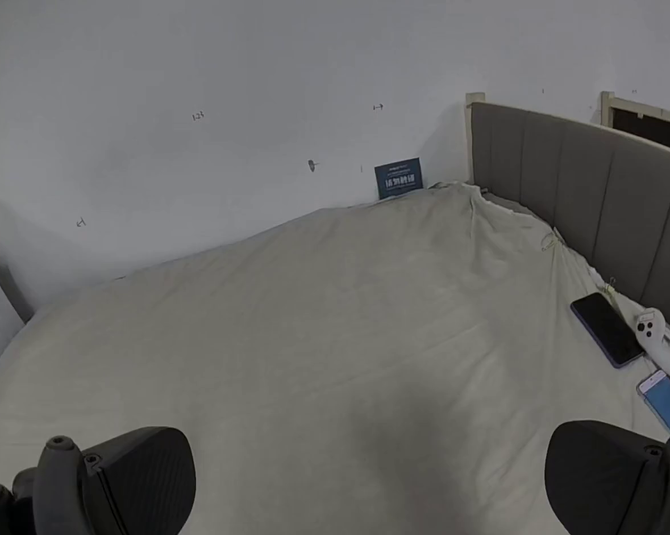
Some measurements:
From where the picture was taken, the spot at x=510, y=270 is about 0.625 meters away.
The depth of the spot at x=606, y=263 is 0.514 meters.
From the lens, the spot at x=338, y=266 is about 0.815 meters away.
Seen from the camera, the spot at x=339, y=2 lies at a depth of 0.828 meters.
The spot at x=287, y=255 lies at roughly 0.931 meters from the camera.
